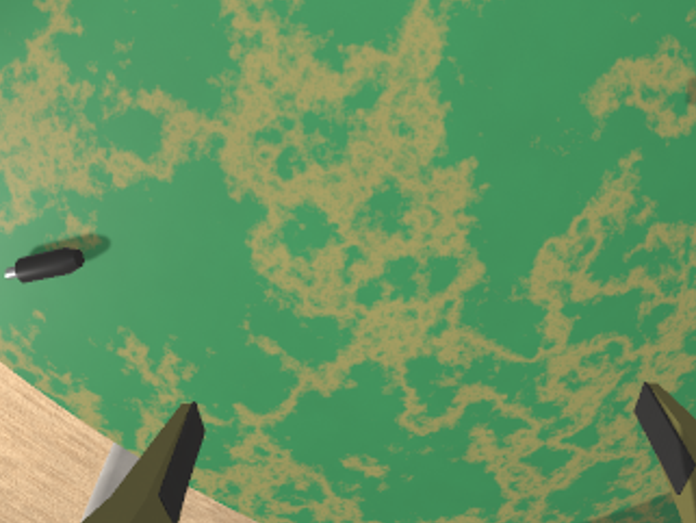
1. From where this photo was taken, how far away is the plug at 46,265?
20.4 cm
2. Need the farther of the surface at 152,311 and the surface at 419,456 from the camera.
The surface at 419,456
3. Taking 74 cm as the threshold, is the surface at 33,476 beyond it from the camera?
Yes
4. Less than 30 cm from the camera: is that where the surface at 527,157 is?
Yes
